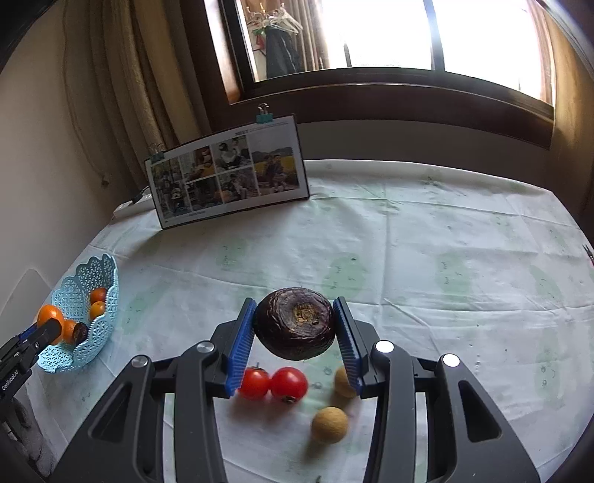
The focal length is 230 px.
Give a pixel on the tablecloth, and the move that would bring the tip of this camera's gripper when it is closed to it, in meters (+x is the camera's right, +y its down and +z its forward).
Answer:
[445, 268], offset (0.166, -0.011, 0.083)

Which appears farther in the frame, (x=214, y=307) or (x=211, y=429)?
(x=214, y=307)

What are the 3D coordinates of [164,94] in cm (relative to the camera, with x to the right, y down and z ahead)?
(-45.7, -52.9, 57.0)

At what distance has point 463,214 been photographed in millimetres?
269

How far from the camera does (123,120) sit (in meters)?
0.61

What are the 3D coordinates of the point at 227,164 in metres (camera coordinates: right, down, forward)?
(-0.112, -0.135, 0.354)

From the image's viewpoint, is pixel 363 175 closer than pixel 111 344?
No

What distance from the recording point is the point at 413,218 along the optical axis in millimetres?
285

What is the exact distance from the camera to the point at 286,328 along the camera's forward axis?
0.310 feet

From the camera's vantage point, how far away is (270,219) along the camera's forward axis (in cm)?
34.4

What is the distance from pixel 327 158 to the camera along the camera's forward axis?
2.265ft

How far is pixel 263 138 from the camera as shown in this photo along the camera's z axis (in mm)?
337

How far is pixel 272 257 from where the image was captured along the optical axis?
279 millimetres

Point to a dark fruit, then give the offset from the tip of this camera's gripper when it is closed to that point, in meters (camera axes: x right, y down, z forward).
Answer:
(294, 323), offset (-0.001, -0.002, -0.032)

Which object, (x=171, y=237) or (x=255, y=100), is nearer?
(x=171, y=237)

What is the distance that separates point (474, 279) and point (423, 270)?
64 mm

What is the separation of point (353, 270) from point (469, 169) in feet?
2.03

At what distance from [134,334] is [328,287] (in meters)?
0.24

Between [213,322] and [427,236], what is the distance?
27.0 centimetres
